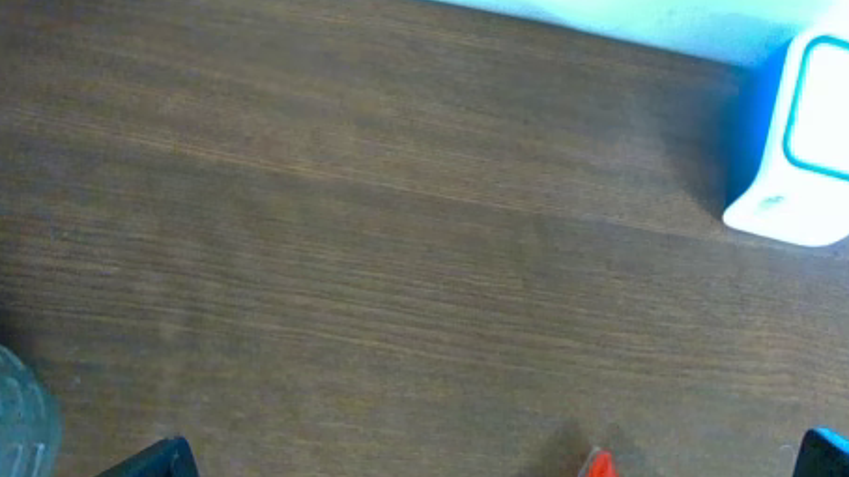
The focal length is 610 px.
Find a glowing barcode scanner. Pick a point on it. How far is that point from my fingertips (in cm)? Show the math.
Where the fingertips would meet: pixel (496, 469), depth ≈ 9.5 cm
Glowing barcode scanner: pixel (812, 195), depth ≈ 38.5 cm
Forward = object depth − fingertip depth = 38.5 − 9.5 = 29.0 cm
Right of the fingertips ≈ 19.8 cm
Down from the fingertips ≈ -7.1 cm
Total distance = √(forward² + right² + down²) = √(29.0² + 19.8² + (-7.1)²) = 35.8 cm
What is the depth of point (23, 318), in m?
0.336
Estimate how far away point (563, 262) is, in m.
0.405
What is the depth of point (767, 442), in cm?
39.7
